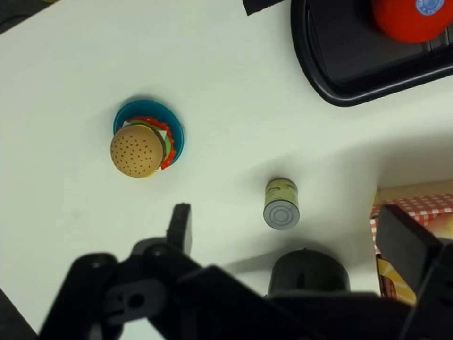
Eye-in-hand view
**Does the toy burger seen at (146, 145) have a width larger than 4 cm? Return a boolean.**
True

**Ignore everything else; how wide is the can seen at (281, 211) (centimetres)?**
3.9 cm.

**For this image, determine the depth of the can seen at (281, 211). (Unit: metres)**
0.417 m.

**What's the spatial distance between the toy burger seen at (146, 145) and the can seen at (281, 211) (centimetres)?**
17.9 cm.

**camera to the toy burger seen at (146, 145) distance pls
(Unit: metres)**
0.412 m.

